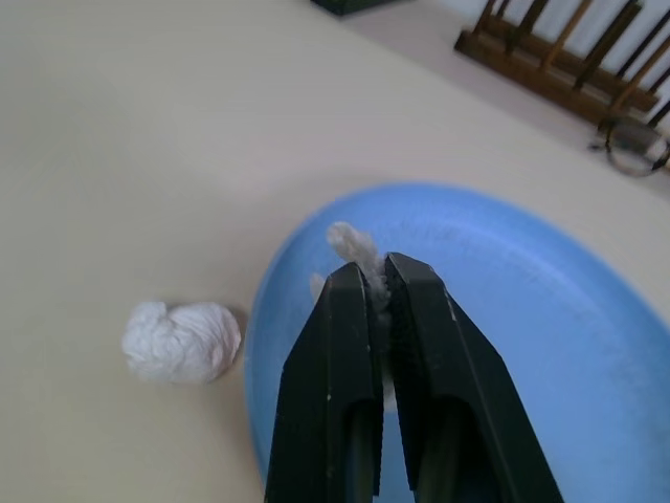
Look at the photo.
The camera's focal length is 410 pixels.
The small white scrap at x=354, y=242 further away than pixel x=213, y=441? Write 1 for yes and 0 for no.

0

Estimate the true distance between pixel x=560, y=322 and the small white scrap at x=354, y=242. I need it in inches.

About 6.1in

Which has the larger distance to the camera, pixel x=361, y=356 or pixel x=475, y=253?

Pixel x=475, y=253

